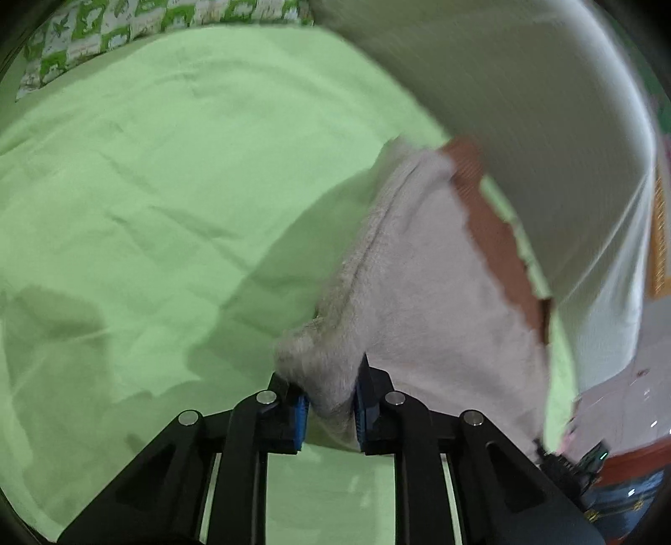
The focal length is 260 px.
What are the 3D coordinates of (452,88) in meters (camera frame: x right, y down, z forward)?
(0.149, -0.238, 0.229)

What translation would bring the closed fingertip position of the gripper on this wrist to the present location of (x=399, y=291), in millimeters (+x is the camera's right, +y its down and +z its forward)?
(46, -28, 44)

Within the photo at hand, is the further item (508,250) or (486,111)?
(508,250)

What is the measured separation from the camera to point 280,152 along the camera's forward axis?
0.507ft

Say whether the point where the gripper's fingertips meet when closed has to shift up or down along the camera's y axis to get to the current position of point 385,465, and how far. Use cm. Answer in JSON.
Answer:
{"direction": "down", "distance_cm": 9.7}

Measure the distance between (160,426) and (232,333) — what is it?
0.062 meters

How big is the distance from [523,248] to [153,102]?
1.566 feet

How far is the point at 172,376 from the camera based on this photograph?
9.8 cm

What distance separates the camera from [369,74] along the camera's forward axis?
217mm

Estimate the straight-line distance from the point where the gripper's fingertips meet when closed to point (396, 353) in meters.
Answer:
0.057

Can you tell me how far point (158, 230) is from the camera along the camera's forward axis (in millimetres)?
107

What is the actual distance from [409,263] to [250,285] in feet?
0.374

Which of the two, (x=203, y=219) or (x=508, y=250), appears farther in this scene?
(x=508, y=250)

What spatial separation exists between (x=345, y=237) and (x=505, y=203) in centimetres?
30.4

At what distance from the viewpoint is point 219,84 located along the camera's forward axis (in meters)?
0.134

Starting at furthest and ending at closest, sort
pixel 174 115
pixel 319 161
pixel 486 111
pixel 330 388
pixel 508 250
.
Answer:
pixel 508 250, pixel 486 111, pixel 319 161, pixel 174 115, pixel 330 388

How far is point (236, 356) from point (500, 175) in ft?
1.260

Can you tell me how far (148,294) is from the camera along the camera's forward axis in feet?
0.326

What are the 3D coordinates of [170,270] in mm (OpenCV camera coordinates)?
(-78, -6, 108)

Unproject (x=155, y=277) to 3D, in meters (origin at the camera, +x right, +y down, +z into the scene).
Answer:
(-0.084, -0.002, 0.103)

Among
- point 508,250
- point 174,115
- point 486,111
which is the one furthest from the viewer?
point 508,250

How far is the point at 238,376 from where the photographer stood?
0.383 ft

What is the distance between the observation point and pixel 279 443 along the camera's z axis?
0.223 ft

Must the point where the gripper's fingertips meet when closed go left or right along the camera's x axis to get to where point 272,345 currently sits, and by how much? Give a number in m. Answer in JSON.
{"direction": "left", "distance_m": 0.031}

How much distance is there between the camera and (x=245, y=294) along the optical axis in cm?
12.8

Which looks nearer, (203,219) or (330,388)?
(330,388)

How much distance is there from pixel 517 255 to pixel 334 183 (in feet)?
0.955
